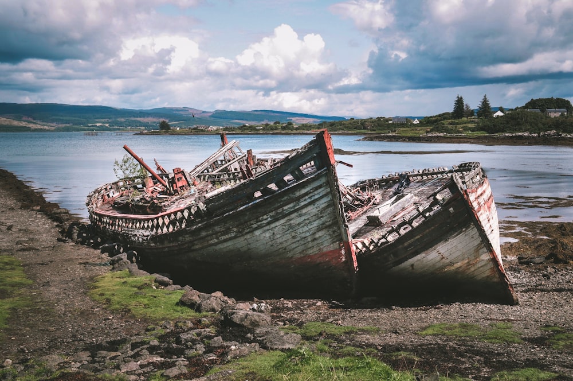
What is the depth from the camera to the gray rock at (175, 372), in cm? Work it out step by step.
Edge pixels: (163, 375), (187, 368)
Physical size across the view ≈ 40.4 cm
Size in the image = √((187 - 163)² + (375 - 368)²) = 25 px
Focal length ≈ 440 px
Depth = focal length · physical size / size in the image = 440 · 40.4 / 25 = 711.0 cm
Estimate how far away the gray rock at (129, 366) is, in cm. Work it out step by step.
Edge pixels: (120, 369), (138, 364)
Physical size across the view ≈ 32.3 cm
Size in the image = √((138 - 120)² + (369 - 364)²) = 19 px
Depth = focal length · physical size / size in the image = 440 · 32.3 / 19 = 748.0 cm
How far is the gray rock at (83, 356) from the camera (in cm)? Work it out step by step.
Edge pixels: (73, 358), (90, 355)
Physical size across the view ≈ 31.6 cm
Size in the image = √((90 - 73)² + (358 - 355)²) = 17 px
Depth = focal length · physical size / size in the image = 440 · 31.6 / 17 = 817.9 cm
